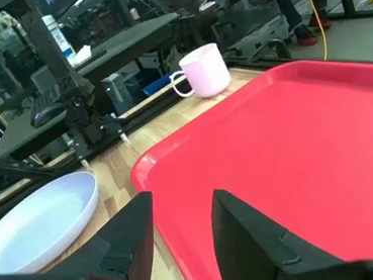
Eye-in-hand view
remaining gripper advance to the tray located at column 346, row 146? About 245 mm.
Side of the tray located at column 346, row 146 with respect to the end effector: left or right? Right.
